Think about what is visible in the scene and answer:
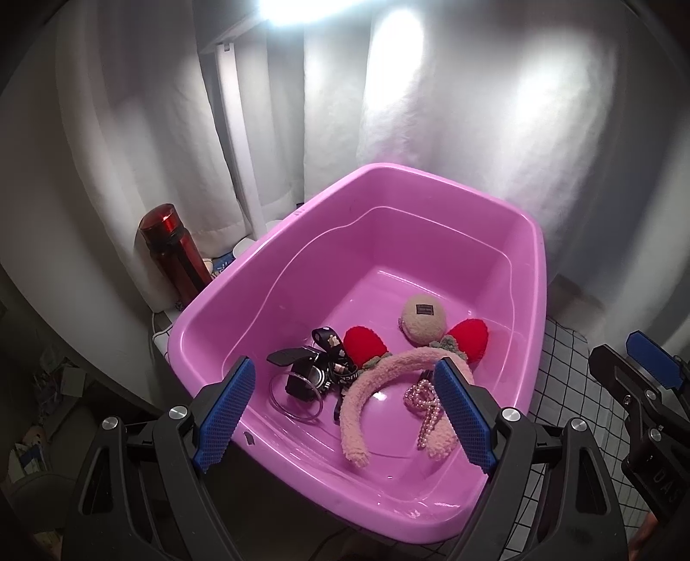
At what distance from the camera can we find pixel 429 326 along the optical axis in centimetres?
33.8

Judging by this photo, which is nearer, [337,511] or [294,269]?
[337,511]

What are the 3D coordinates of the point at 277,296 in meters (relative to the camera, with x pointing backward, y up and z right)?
(-0.270, -0.008, -0.070)

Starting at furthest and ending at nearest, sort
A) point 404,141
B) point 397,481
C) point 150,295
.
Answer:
1. point 150,295
2. point 404,141
3. point 397,481

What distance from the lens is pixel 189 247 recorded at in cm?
33.9

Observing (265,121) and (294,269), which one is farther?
(265,121)

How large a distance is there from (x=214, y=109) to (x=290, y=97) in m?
0.173

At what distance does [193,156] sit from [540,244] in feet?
1.583

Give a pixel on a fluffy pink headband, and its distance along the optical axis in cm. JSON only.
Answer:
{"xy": [367, 388], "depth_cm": 30.0}

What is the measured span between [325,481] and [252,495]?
1.019m

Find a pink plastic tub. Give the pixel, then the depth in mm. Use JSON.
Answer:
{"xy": [535, 276], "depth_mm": 198}

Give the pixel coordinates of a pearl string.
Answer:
(425, 403)

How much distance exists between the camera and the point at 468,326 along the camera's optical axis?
28.9cm

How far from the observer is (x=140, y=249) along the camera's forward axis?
11.94 inches

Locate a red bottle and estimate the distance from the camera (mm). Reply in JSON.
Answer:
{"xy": [172, 255], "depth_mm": 318}

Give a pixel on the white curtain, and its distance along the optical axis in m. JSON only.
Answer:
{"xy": [431, 108], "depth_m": 0.273}

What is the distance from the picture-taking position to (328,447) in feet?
0.896

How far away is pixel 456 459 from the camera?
15.6 cm

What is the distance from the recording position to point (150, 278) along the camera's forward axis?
1.124 ft

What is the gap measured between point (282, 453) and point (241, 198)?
422 millimetres

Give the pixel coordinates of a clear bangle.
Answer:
(298, 398)

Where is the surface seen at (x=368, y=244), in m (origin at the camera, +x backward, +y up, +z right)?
(-0.402, 0.069, 0.036)

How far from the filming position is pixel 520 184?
0.253 m
